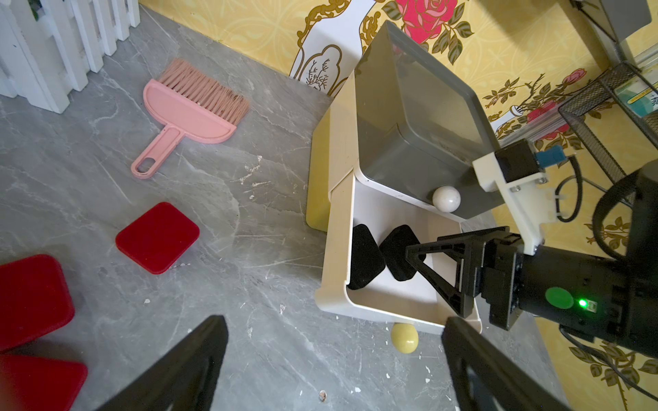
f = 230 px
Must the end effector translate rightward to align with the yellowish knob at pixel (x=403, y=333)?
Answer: Yes.
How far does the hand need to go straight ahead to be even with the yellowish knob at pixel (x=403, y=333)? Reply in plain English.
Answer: Along the gripper's pointing direction, the yellowish knob at pixel (x=403, y=333) lies ahead of the fingertips by 9.2 centimeters.
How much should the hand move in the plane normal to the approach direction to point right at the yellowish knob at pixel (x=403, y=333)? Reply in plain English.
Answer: To line the gripper up with the yellowish knob at pixel (x=403, y=333) in its own frame, it should move 7.5 centimeters to the right and 13.7 centimeters down.
